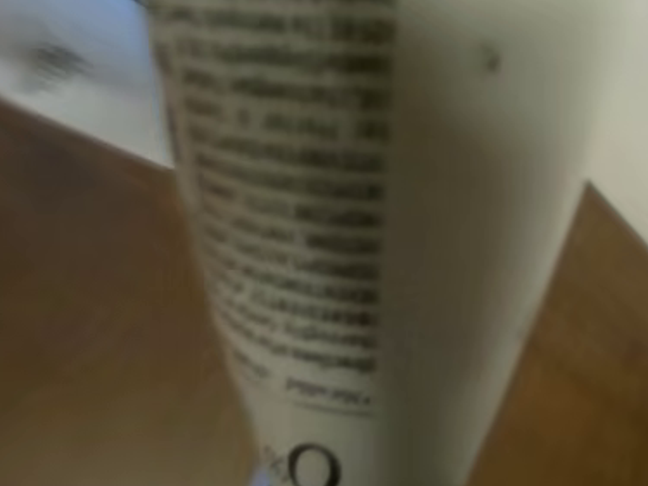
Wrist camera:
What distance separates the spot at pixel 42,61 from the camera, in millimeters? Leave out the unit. 145
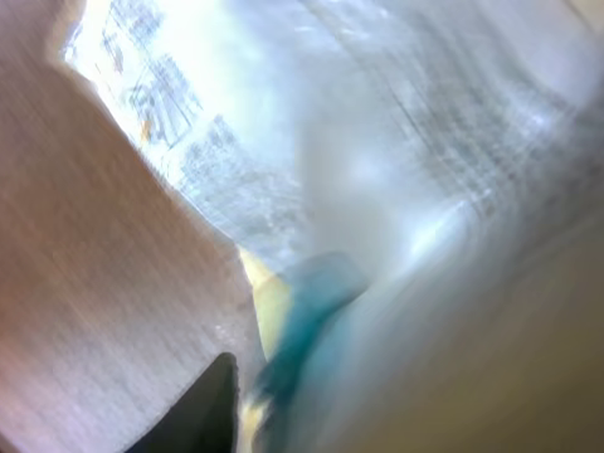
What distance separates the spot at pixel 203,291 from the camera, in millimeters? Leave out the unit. 200
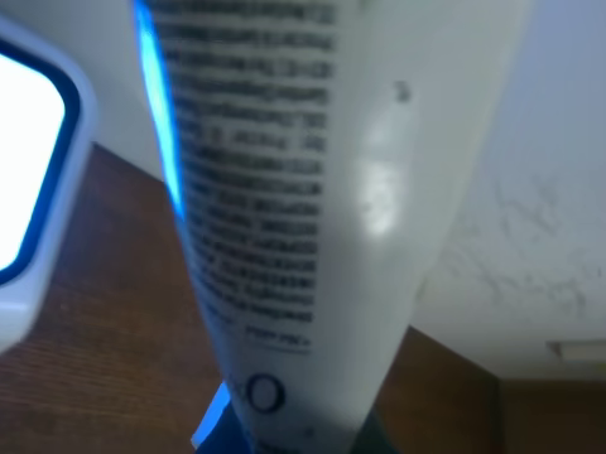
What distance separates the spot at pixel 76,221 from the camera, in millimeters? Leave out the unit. 232
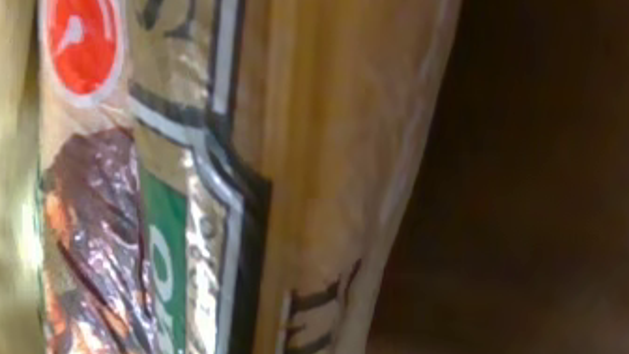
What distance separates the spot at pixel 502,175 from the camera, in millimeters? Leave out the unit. 94
